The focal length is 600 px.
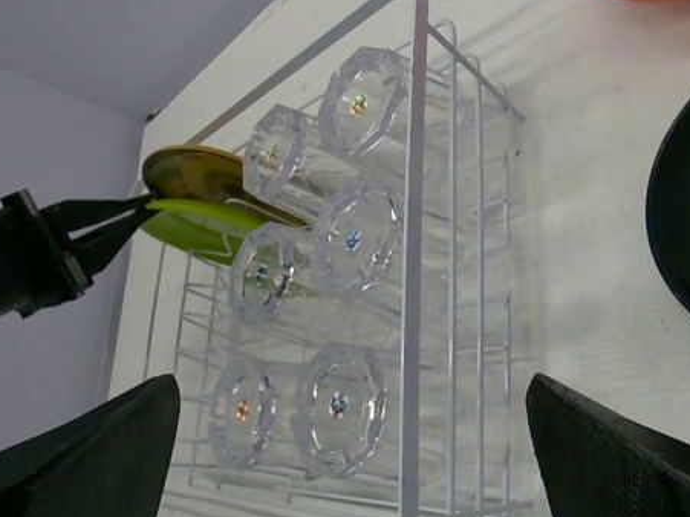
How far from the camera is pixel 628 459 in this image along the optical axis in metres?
0.089

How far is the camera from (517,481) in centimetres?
32.4

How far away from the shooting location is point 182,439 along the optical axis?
0.643 meters

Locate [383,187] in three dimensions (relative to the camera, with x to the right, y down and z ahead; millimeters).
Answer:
(19, -36, 306)

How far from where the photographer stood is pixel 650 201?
0.285m

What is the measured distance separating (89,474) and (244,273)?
0.296 meters

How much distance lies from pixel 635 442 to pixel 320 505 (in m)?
0.397

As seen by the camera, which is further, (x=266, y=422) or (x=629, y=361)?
(x=266, y=422)

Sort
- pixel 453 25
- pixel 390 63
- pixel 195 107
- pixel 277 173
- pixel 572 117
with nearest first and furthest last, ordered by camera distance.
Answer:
pixel 390 63, pixel 572 117, pixel 277 173, pixel 453 25, pixel 195 107

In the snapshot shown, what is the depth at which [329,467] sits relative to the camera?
0.915 feet

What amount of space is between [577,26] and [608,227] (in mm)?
133

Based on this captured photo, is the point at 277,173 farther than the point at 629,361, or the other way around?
the point at 277,173

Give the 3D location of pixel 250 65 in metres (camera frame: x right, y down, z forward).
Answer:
(-0.115, -0.234, 0.742)

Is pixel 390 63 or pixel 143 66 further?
pixel 143 66

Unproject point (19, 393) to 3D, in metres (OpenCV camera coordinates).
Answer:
(-0.455, 0.189, 0.833)

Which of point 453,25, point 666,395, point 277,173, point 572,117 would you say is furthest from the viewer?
point 453,25

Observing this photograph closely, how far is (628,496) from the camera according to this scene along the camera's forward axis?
8.9 cm

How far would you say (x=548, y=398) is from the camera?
12.7 cm

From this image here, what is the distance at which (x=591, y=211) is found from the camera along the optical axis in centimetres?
33.1

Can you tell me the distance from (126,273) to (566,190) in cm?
74.5

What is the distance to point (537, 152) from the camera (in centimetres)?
37.0

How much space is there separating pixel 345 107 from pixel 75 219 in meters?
0.200

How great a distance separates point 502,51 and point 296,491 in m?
0.361
